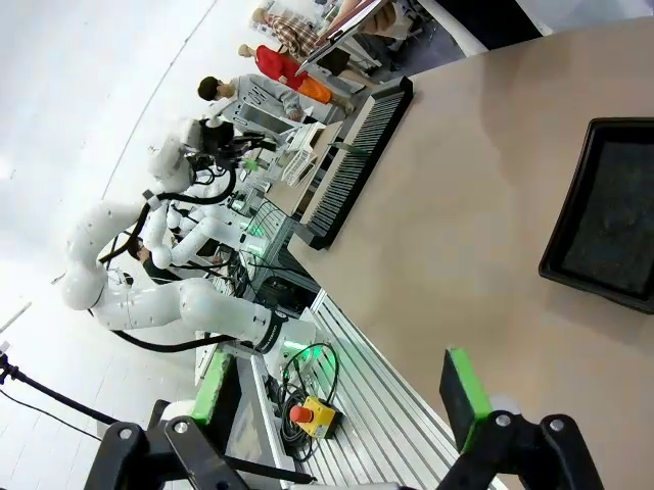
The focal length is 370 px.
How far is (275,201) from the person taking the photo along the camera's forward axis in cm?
242.0

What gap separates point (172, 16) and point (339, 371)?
5.551 metres

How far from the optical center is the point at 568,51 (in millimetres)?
410

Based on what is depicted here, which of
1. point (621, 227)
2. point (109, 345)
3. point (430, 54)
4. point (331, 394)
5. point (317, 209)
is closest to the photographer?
point (621, 227)

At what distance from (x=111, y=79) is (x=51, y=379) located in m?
4.137

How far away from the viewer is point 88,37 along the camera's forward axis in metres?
3.932

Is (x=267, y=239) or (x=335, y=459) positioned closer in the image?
(x=335, y=459)

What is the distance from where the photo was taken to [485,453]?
0.081m

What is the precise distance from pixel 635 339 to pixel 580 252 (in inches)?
4.10

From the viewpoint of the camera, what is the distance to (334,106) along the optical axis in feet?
16.009

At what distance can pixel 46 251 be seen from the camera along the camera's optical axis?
4.395 meters

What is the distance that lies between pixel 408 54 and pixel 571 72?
12.815 ft

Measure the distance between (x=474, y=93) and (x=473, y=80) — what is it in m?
0.048

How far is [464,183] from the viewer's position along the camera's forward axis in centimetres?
53.1

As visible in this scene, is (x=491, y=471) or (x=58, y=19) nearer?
(x=491, y=471)

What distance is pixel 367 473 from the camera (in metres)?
0.622

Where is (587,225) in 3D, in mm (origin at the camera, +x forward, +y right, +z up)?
(300, 254, 28)

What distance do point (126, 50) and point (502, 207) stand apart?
5.730 meters

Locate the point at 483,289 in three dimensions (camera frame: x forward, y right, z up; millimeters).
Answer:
(411, 184, -43)

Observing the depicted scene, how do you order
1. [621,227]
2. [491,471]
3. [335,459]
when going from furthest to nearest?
[335,459] > [621,227] > [491,471]

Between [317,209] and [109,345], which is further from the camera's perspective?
[109,345]

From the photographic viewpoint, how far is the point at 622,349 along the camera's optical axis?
23.0 cm

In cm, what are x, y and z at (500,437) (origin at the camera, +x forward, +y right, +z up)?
(8.6, 4.7, -5.1)
